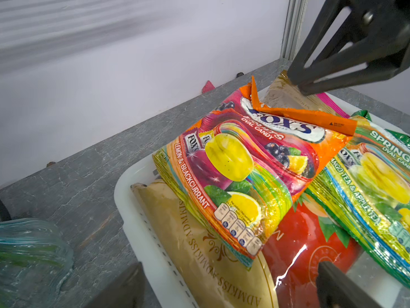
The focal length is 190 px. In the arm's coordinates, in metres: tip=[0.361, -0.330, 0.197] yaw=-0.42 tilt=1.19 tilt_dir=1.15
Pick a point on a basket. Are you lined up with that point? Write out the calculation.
Basket: pixel (120, 199)
Spot straight below the gripper: (229, 296)
Error right in the image ≈ -0.119 m
Error up in the image ≈ 0.084 m
Image right, in the arm's axes = (cos(yaw), sin(yaw)) = (cos(-0.42), sin(-0.42)) = (0.913, -0.408)
Image up, in the arm's axes = (-sin(yaw), cos(yaw)) = (0.408, 0.913)
Move = error right × image right + error up × image up = -0.119 × (0.913, -0.408) + 0.084 × (0.408, 0.913) = (-0.074, 0.125) m
Goal = tip + move = (0.361, -0.330) + (-0.074, 0.125) = (0.287, -0.205) m
Length of the move = √((-0.074)² + 0.125²) = 0.145 m
Lined up (within 0.02 m)? 0.145 ≥ 0.02, so no
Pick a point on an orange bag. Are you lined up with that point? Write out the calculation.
Orange bag: pixel (247, 162)
Spot straight below the gripper: (229, 296)
Error right in the image ≈ 0.016 m
Error up in the image ≈ 0.084 m
Image right, in the arm's axes = (cos(yaw), sin(yaw)) = (cos(-0.42), sin(-0.42)) = (0.913, -0.408)
Image up, in the arm's axes = (-sin(yaw), cos(yaw)) = (0.408, 0.913)
Move = error right × image right + error up × image up = 0.016 × (0.913, -0.408) + 0.084 × (0.408, 0.913) = (0.049, 0.070) m
Goal = tip + move = (0.361, -0.330) + (0.049, 0.070) = (0.410, -0.260) m
Length of the move = √(0.049² + 0.070²) = 0.085 m
Lined up (within 0.02 m)? 0.085 ≥ 0.02, so no
